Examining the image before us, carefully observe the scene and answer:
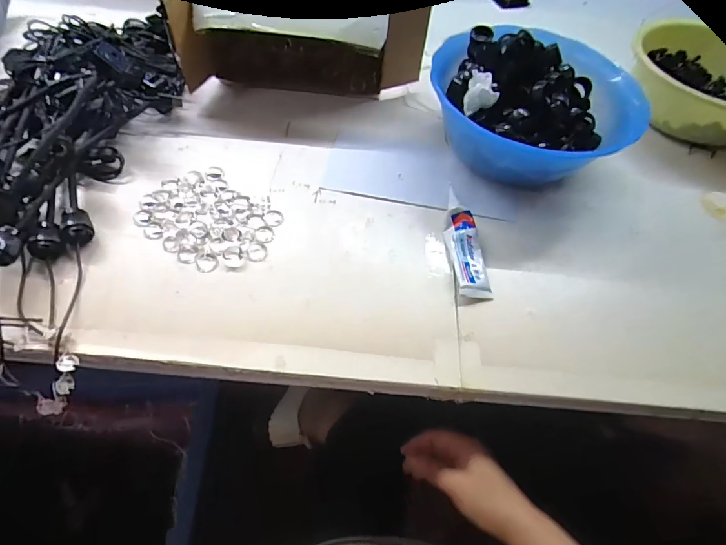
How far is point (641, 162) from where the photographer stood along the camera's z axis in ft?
1.802

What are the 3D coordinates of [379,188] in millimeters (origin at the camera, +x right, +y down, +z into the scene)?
(21, -103, 484)

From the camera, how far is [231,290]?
39.7cm

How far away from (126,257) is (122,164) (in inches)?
5.34

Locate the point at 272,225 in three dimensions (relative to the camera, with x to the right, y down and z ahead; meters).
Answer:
(-0.101, -0.052, 0.440)

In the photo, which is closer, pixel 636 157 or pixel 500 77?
pixel 500 77

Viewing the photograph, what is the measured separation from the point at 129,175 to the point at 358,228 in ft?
0.927

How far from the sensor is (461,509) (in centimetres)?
36.9

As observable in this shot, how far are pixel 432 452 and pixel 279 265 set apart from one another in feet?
0.812

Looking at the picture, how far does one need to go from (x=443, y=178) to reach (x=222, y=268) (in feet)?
0.906

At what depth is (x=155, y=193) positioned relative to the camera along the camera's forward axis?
451 millimetres

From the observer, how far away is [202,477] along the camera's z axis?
529 millimetres

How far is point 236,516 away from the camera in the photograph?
531 millimetres

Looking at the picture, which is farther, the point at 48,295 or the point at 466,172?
the point at 466,172

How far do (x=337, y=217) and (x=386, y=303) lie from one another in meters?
0.120

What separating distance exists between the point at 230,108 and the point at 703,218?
0.612m

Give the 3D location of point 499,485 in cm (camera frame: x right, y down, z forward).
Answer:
(12.4, 19.3, 36.0)

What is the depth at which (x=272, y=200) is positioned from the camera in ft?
1.514

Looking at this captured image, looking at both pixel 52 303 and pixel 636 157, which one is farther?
pixel 636 157

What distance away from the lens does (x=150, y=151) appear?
496mm

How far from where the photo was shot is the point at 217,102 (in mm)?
555

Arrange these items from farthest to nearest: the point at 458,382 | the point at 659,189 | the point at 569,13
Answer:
the point at 569,13
the point at 659,189
the point at 458,382

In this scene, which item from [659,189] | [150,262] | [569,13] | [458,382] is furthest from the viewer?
[569,13]
